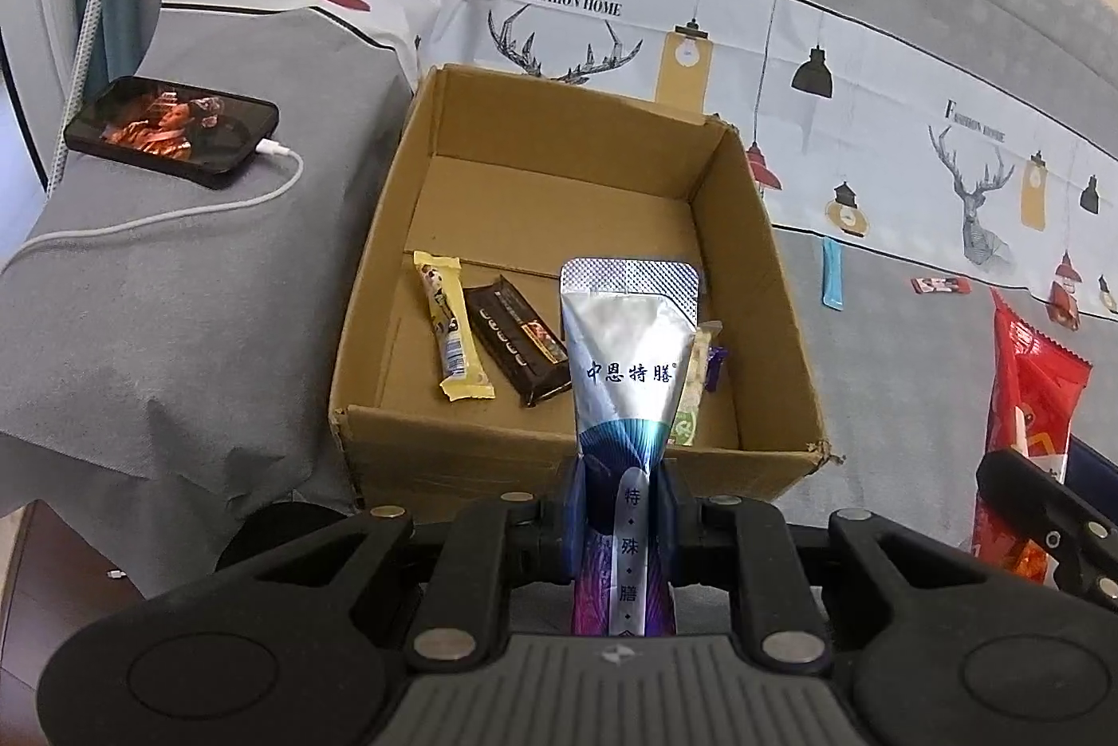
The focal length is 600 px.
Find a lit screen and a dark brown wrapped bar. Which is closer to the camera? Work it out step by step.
Lit screen: pixel (171, 130), depth ≈ 27.9 cm
Dark brown wrapped bar: pixel (519, 344), depth ≈ 41.6 cm
Compare the depths: 27.9 < 41.6
Answer: lit screen
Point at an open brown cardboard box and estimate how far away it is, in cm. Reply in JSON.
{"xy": [765, 272], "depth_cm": 44.0}
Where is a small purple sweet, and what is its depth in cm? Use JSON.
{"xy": [715, 365], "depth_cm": 46.0}
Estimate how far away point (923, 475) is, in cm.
49.7
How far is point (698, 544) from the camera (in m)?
0.095
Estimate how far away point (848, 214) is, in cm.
69.8
